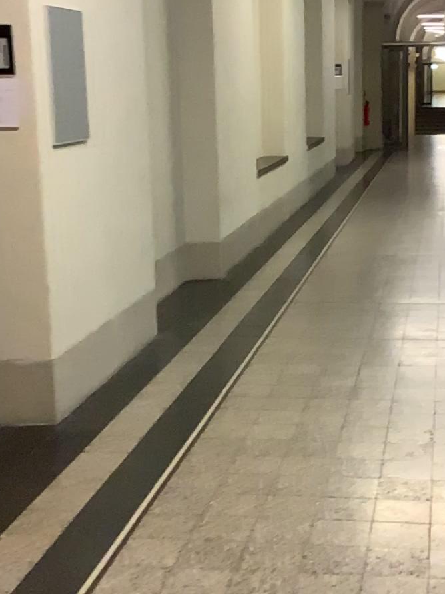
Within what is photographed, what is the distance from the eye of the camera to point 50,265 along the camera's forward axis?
16.0 ft

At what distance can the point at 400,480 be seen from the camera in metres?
4.00

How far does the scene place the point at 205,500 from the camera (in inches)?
154

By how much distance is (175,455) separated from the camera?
4354 millimetres

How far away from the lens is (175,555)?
3.48 m

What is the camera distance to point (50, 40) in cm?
482

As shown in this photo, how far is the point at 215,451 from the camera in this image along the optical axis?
14.4ft
